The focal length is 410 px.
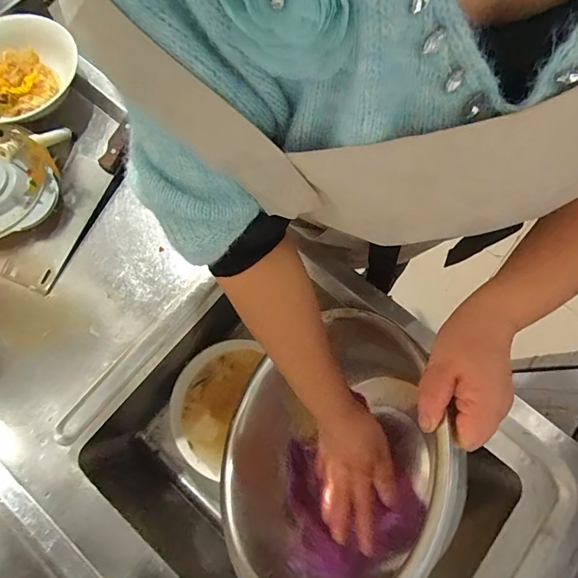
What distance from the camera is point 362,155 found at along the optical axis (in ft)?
0.707

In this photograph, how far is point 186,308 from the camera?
495 millimetres

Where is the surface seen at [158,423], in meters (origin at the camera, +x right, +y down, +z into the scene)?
(-0.205, 0.208, 0.645)

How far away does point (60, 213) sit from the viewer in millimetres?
513

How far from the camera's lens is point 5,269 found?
50.4 centimetres

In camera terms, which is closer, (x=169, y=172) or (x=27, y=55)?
(x=169, y=172)

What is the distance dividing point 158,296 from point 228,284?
194mm

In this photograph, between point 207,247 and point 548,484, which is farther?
point 548,484

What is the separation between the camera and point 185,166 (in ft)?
0.823

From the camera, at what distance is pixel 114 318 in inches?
19.47

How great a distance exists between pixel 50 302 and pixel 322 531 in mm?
412

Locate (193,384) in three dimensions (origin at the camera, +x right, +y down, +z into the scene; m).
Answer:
(-0.141, 0.139, 0.601)

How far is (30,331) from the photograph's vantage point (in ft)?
1.596

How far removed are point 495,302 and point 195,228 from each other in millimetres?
232

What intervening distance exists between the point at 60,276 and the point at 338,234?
34.8cm

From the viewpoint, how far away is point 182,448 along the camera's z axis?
58.1 cm

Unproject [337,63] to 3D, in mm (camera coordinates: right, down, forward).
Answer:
(21, -99, 172)

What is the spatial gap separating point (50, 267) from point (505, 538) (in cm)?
60.6

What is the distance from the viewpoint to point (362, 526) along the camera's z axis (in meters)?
0.421

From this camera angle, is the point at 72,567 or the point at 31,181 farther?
the point at 31,181

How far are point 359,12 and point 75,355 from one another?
0.465 m

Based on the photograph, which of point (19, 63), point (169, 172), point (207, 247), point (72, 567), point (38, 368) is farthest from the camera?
point (19, 63)

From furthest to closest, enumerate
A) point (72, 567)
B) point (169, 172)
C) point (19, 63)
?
point (19, 63), point (72, 567), point (169, 172)
